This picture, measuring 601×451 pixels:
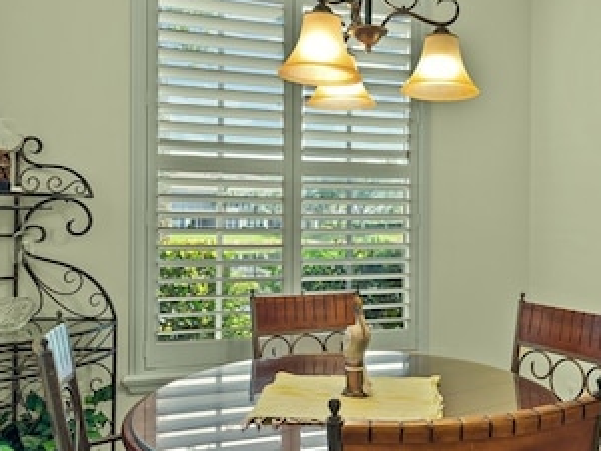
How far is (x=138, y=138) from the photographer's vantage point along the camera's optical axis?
9.46ft

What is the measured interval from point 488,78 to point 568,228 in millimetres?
901

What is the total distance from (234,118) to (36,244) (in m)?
0.99

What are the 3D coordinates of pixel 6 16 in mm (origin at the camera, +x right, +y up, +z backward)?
(-1183, 851, -2793)

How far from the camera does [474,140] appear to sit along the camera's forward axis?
3.24 m

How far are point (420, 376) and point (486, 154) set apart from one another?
158 centimetres

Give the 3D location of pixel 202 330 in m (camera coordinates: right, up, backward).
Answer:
(-0.43, -0.48, -2.92)

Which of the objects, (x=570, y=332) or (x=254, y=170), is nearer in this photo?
(x=570, y=332)

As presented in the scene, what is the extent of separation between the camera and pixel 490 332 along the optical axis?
10.6 feet

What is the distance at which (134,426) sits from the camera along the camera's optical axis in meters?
1.71

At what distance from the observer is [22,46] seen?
2802 millimetres

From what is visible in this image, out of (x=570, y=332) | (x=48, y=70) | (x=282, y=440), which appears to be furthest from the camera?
(x=48, y=70)

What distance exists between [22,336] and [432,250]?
186 cm

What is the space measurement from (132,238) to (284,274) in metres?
0.69

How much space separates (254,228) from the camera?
298 centimetres

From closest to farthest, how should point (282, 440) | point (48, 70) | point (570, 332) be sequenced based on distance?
point (282, 440), point (570, 332), point (48, 70)

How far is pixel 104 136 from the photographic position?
2856 millimetres

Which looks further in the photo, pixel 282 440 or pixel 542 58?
pixel 542 58

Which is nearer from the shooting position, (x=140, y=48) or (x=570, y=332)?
(x=570, y=332)

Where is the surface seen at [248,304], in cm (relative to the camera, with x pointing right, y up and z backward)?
(-23, -37, -299)

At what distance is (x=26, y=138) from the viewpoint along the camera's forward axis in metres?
2.71

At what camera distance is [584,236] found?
2.85 metres

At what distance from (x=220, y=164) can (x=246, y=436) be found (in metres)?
1.62
